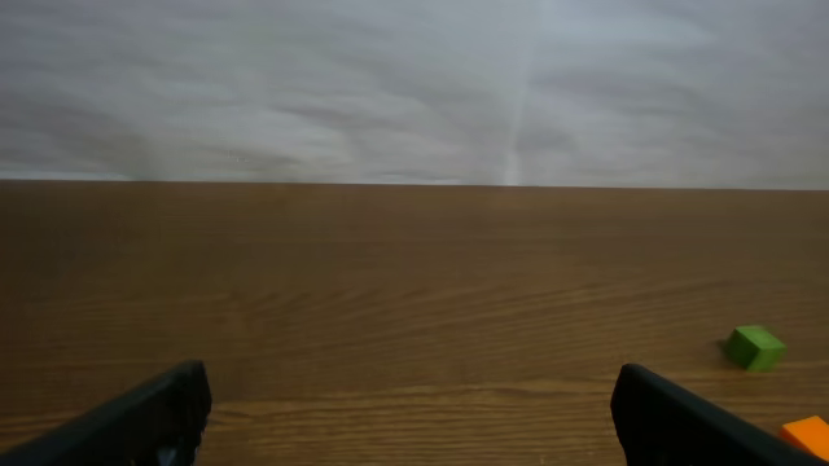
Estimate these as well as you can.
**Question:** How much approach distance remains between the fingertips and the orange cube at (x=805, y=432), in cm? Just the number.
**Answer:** 14.9

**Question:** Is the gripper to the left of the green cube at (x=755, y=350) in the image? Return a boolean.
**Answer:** true

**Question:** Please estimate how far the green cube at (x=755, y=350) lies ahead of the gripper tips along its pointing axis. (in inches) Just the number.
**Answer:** 8.5

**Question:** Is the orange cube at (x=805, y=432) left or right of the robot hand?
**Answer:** right

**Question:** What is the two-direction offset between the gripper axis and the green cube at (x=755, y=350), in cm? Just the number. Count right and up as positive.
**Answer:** (28.0, -16.9)

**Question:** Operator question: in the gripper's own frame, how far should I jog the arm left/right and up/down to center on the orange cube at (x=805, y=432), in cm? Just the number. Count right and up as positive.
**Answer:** (27.4, -18.4)

